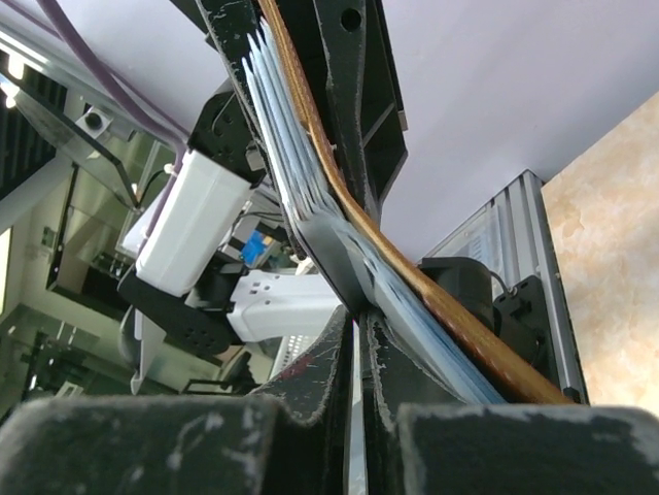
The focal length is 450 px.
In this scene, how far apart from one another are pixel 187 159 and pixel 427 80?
1.270ft

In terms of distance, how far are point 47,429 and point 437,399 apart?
0.056 meters

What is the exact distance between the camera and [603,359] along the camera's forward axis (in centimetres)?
37.5

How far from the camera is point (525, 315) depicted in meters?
0.482

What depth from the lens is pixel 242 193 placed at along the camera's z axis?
35.2 cm

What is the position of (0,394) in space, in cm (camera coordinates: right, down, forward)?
(-325.6, 146.1, 469.9)

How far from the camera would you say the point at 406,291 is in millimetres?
115

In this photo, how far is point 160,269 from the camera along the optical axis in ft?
1.387

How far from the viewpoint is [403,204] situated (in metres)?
0.750

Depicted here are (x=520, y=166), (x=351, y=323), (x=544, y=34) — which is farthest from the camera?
(x=520, y=166)

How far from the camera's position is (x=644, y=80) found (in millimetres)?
523

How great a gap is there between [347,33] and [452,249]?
60.8cm

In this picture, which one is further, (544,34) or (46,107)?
(46,107)

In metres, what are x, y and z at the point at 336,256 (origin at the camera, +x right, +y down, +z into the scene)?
(0.002, 0.003, 0.132)

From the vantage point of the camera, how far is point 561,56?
53.2cm

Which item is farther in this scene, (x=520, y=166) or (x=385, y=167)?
(x=520, y=166)

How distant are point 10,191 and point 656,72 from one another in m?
4.762

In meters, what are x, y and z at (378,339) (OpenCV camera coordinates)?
(0.012, 0.022, 0.106)

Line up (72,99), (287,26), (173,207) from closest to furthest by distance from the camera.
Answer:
(287,26) → (173,207) → (72,99)

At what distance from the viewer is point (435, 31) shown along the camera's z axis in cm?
55.2

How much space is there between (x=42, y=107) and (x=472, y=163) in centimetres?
58.0

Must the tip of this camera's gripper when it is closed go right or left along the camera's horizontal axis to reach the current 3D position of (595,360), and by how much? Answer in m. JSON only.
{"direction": "right", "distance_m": 0.233}

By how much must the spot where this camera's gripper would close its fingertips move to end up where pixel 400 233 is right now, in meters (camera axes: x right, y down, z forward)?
(0.118, -0.046, 0.645)

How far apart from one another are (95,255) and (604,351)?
16.652 feet

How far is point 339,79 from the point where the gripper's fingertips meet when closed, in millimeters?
82

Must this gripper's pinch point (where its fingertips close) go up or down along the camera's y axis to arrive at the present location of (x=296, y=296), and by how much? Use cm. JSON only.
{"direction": "down", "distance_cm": 2.7}
